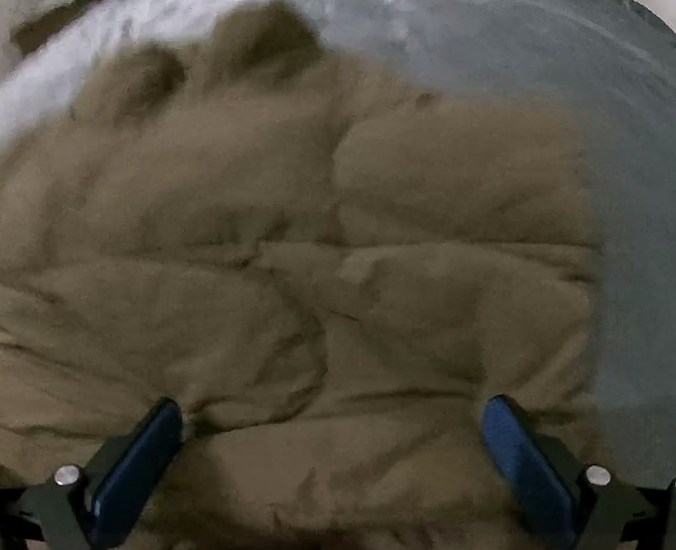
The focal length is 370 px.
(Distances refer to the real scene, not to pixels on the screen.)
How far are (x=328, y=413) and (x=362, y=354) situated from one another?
0.03m

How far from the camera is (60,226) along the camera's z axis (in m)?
0.16

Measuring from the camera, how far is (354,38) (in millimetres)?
337

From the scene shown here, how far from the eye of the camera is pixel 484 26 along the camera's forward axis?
0.38m

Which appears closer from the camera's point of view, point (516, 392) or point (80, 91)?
point (516, 392)

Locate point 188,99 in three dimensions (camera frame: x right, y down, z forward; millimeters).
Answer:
(-92, -110, 196)

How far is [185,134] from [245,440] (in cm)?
15.2

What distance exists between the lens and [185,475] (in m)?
0.11

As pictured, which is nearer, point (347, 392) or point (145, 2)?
point (347, 392)

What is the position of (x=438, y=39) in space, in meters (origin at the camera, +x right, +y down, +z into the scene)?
(0.112, -0.264, 0.338)

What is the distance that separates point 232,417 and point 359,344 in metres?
0.06

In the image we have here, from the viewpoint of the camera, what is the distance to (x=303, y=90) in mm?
184

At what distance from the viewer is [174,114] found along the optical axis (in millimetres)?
192

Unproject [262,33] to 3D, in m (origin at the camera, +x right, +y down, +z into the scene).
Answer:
(-0.045, -0.150, 0.189)

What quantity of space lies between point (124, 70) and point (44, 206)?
121 mm

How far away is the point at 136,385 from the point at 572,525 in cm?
15.6

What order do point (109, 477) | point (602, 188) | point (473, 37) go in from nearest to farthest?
1. point (109, 477)
2. point (602, 188)
3. point (473, 37)

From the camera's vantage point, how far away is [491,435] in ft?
0.33

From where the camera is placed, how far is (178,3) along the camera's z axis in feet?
1.85

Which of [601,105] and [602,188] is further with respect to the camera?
[601,105]

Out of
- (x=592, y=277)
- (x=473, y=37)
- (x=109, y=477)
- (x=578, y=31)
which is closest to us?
(x=109, y=477)

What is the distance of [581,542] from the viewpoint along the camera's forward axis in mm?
43

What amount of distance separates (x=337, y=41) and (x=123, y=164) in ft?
0.89
